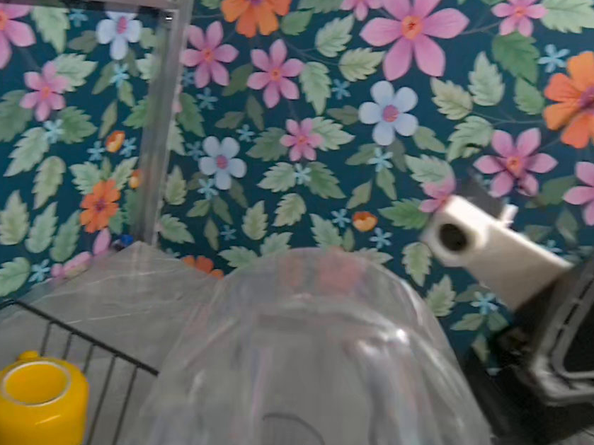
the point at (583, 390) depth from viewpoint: 20cm
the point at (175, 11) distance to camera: 75cm
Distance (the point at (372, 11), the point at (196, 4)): 29cm
